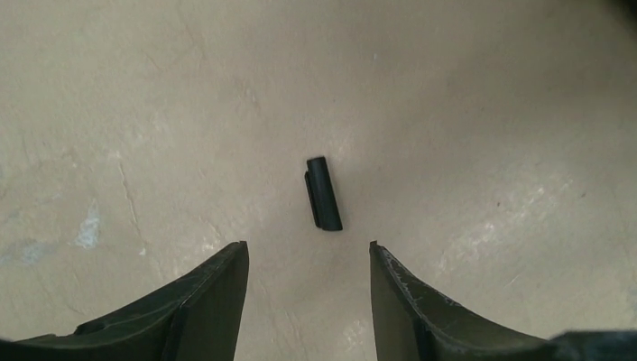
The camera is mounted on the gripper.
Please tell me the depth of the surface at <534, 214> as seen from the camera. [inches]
Somewhere near 8.5 inches.
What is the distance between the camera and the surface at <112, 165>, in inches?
Roughly 8.9 inches.
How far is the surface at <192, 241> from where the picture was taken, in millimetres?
Maybe 225 millimetres.
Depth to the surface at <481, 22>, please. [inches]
Maybe 8.5 inches.
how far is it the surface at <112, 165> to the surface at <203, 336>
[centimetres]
They're about 17.0 centimetres apart.
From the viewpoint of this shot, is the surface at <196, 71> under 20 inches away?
Yes.
